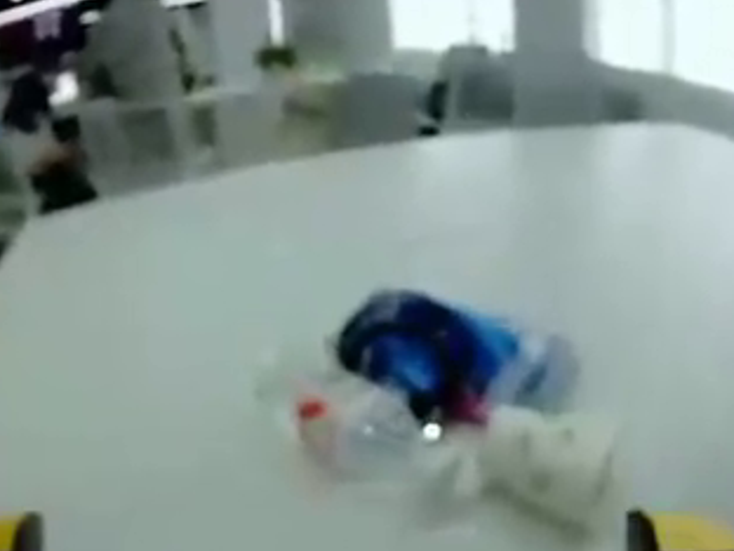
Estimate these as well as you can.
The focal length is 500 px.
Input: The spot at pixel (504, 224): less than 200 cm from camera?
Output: Yes
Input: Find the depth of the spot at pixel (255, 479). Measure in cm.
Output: 33.1 cm
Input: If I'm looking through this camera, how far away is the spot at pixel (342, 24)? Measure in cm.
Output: 515.4 cm
